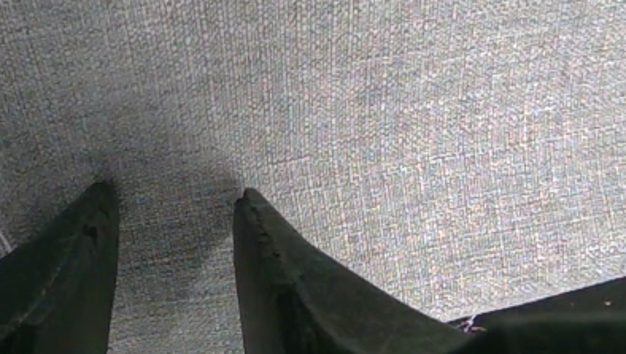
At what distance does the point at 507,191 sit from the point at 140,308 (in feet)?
0.289

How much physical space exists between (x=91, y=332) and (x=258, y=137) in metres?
0.056

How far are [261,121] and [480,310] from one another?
0.077 meters

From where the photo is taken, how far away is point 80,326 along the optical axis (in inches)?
3.71

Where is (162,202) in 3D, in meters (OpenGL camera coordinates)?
(-0.032, -0.005, -0.143)

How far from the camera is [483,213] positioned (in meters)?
0.170

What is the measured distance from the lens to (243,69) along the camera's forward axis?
134mm

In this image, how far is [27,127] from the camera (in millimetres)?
124

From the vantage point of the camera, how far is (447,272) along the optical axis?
6.86 inches

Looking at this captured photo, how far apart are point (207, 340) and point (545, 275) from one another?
3.29 inches

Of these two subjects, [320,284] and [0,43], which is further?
[0,43]

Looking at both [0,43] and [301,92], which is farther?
[301,92]

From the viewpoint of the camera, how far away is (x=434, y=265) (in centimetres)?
17.2

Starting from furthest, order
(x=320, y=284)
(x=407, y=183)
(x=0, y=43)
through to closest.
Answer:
(x=407, y=183) > (x=0, y=43) > (x=320, y=284)

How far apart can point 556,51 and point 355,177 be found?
5.1cm

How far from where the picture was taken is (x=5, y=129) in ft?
0.401

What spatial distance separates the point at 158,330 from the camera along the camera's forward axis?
15.6 cm

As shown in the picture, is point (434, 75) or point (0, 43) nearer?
point (0, 43)

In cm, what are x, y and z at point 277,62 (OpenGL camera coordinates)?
(-0.7, 2.3, -13.5)

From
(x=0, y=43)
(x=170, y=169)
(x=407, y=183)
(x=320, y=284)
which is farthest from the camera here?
(x=407, y=183)

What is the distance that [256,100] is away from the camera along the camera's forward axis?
0.455 feet

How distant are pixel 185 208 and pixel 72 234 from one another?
4.1 cm

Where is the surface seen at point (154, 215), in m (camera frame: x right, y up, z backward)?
(-0.034, -0.008, -0.144)
